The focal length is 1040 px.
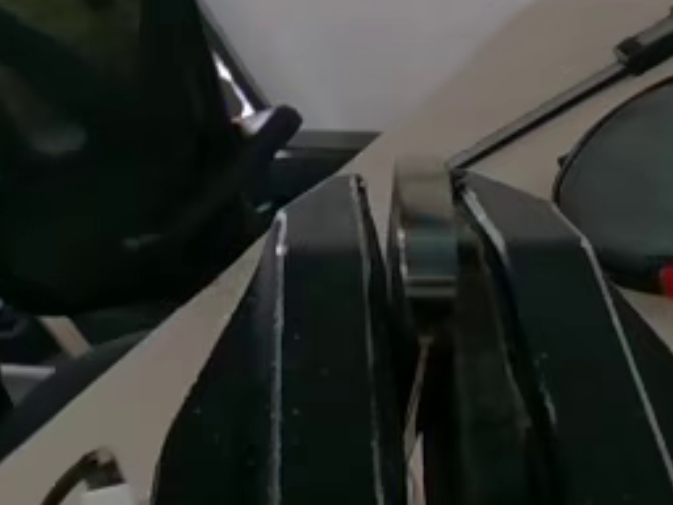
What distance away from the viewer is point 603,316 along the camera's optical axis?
0.074m

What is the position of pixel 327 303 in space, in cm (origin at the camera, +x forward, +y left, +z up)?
(7.5, 0.1, -0.3)

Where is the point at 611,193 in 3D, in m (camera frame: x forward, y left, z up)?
(0.548, -0.143, 0.032)

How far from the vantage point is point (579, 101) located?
0.679 meters

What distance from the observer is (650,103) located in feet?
1.956

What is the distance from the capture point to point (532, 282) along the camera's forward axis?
0.253 ft

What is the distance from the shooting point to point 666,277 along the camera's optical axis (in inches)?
19.07

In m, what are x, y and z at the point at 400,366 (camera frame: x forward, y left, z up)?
(0.077, -0.005, -0.008)

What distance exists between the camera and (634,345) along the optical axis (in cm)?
7.2

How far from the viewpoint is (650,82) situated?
25.31 inches

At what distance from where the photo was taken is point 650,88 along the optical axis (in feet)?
1.999

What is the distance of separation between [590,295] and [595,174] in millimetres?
510

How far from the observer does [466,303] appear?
77mm
